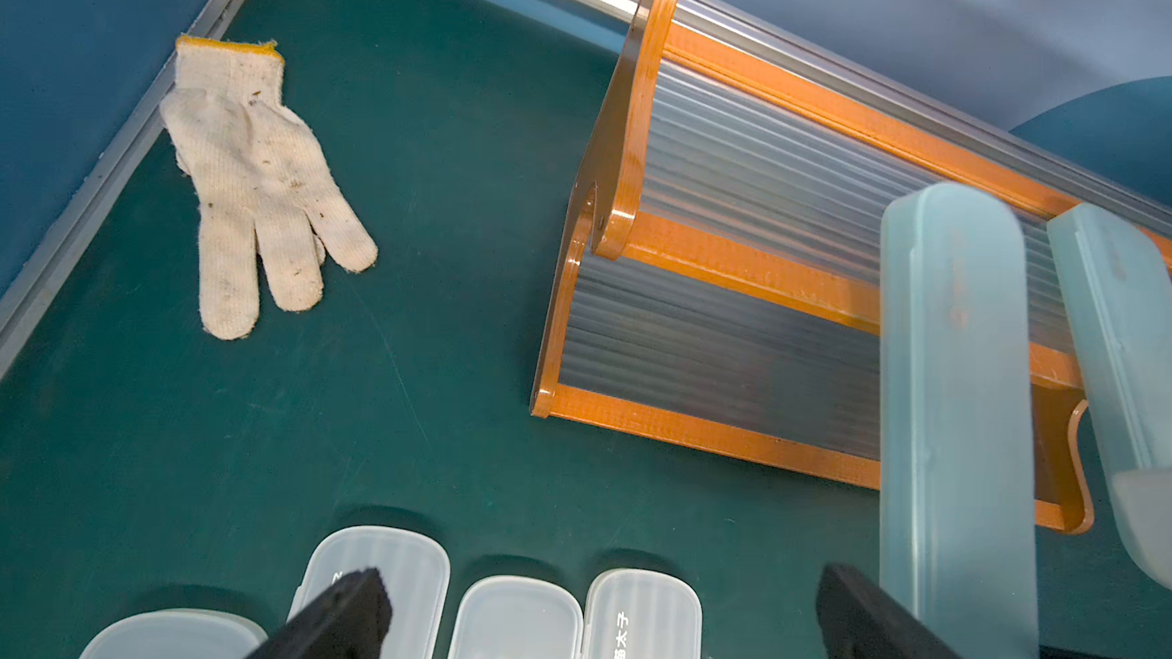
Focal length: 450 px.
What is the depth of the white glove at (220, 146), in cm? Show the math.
Real span ~ 19.2 cm
Edges: (176, 58), (301, 309)
Apparent span = sqrt((301 - 176)**2 + (309 - 58)**2) = 280 px
Depth = focal length * real span / apparent span = 450 * 19.2 / 280 = 30.9 cm
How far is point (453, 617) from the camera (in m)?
0.261
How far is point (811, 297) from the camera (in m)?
0.211
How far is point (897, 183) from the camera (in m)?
0.270
